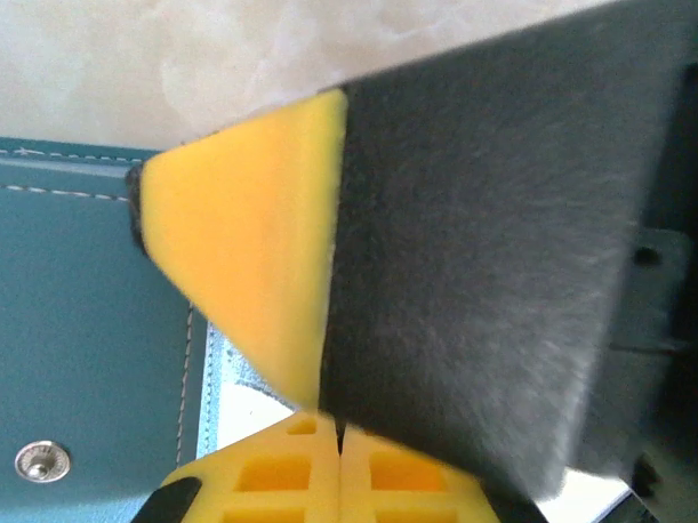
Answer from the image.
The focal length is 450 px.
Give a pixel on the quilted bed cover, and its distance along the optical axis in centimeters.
can't see any quilted bed cover
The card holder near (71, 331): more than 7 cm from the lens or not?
yes
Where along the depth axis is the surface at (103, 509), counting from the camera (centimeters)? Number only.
11.0
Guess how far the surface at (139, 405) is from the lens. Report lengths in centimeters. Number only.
10.7
